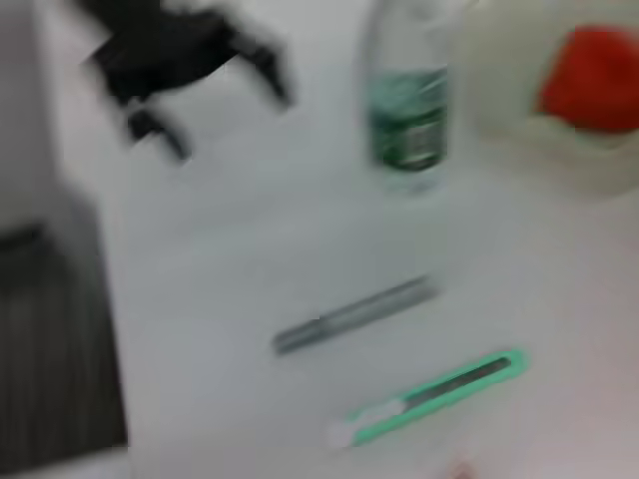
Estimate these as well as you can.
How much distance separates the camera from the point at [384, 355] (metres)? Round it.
0.38 metres.
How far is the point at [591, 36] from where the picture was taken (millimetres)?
The point at [591, 36] sits about 463 millimetres away.
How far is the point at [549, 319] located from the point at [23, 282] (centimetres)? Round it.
About 124 centimetres apart.
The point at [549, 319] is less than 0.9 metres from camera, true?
Yes.
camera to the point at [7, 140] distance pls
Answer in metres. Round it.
Close to 0.93 metres.
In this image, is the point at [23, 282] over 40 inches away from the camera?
Yes.
